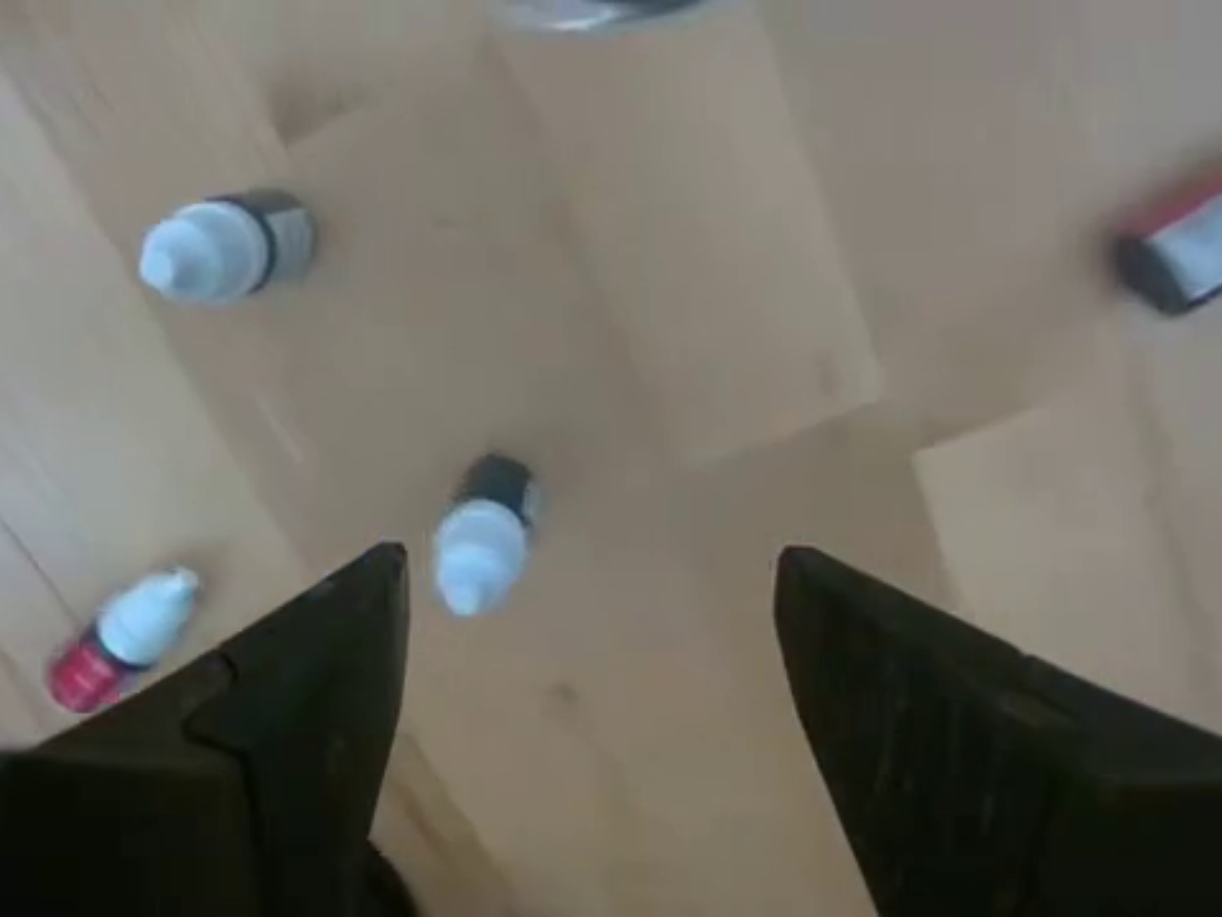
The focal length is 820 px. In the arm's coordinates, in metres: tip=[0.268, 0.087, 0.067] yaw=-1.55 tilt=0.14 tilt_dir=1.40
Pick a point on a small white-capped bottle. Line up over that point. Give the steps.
Small white-capped bottle: pixel (484, 536)
Spot straight below the gripper: (621, 425)
Gap right in the image ≈ -0.023 m
Gap up in the image ≈ -0.013 m
Image right, in the arm's axes = (cos(yaw), sin(yaw)) = (cos(-1.55), sin(-1.55)) = (0.021, -1.000)
Image up, in the arm's axes = (-sin(yaw), cos(yaw)) = (1.000, 0.021)
Move = gap right · image right + gap up · image up = -0.023 · (0.021, -1.000) + (-0.013) · (1.000, 0.021) = (-0.013, 0.023) m
New position = tip + move = (0.268, 0.087) + (-0.013, 0.023) = (0.255, 0.110) m
Distance to move = √((-0.013)² + 0.023²) = 0.026 m
Already lined up (within 0.02 m)? 0.026 ≥ 0.02, so no
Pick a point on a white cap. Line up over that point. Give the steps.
White cap: pixel (146, 612)
Spot straight below the gripper: (621, 425)
Gap right in the image ≈ -0.110 m
Gap up in the image ≈ -0.047 m
Image right, in the arm's axes = (cos(yaw), sin(yaw)) = (cos(-1.55), sin(-1.55)) = (0.021, -1.000)
Image up, in the arm's axes = (-sin(yaw), cos(yaw)) = (1.000, 0.021)
Move = gap right · image right + gap up · image up = -0.110 · (0.021, -1.000) + (-0.047) · (1.000, 0.021) = (-0.049, 0.109) m
New position = tip + move = (0.268, 0.087) + (-0.049, 0.109) = (0.219, 0.196) m
Distance to move = √((-0.049)² + 0.109²) = 0.120 m
Already lined up (within 0.02 m)? 0.120 ≥ 0.02, so no
